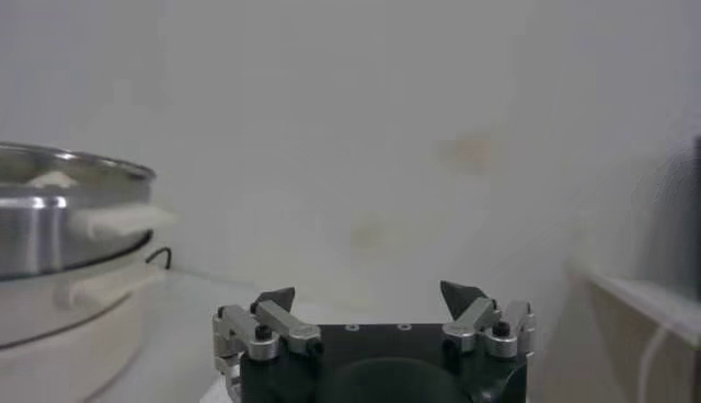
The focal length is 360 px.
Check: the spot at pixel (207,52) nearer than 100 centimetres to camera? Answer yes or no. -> Yes
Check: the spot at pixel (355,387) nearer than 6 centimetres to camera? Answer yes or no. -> No
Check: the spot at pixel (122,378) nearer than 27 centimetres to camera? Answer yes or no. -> No
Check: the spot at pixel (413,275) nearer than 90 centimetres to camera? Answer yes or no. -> Yes
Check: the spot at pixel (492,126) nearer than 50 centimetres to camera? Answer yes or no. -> No
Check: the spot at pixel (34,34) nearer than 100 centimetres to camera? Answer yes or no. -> Yes
